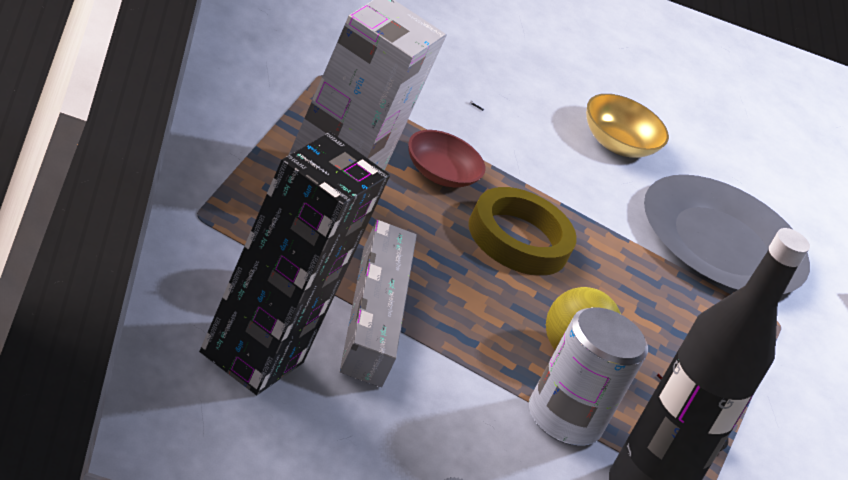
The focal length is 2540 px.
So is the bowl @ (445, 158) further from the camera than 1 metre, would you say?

yes

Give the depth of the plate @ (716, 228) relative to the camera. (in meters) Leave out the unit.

2.68

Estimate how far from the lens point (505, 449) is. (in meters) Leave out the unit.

2.27

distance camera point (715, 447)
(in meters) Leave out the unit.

2.23

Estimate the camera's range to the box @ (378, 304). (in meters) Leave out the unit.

2.30

